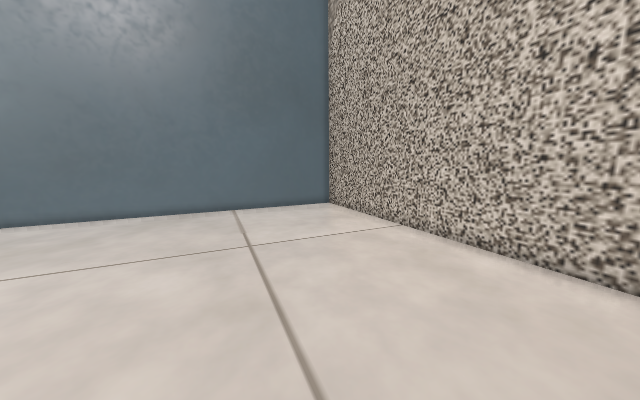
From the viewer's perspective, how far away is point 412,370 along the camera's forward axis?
0.614 feet

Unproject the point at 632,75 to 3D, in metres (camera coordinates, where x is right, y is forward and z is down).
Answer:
(0.367, 0.280, -0.146)

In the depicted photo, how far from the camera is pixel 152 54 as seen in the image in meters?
0.74

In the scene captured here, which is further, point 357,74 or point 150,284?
point 357,74

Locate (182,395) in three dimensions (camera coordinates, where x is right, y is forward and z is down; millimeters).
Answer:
(-97, 169, 138)

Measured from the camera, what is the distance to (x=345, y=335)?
227 millimetres

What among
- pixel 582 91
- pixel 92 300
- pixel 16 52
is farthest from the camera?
pixel 16 52

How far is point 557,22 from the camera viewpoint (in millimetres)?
336

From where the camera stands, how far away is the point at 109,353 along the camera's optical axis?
208 millimetres

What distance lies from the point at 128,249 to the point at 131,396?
0.40 meters

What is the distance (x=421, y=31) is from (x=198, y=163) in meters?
0.76

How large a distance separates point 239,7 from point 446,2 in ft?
2.24

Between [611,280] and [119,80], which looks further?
[119,80]

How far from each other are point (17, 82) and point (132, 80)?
25.5 cm

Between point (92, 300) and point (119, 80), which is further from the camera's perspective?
point (119, 80)

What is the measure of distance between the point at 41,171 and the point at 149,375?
84.3 cm

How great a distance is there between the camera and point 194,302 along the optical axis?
285 millimetres

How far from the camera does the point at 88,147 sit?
70.6 centimetres

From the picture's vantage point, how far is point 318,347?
0.21m

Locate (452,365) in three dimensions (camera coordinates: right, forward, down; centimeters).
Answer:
(10.6, 19.1, 13.3)

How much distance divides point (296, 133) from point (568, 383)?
3.019ft

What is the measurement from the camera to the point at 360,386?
174 millimetres

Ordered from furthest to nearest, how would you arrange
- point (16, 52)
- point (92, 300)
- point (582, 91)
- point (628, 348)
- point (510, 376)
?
point (16, 52) → point (582, 91) → point (92, 300) → point (628, 348) → point (510, 376)
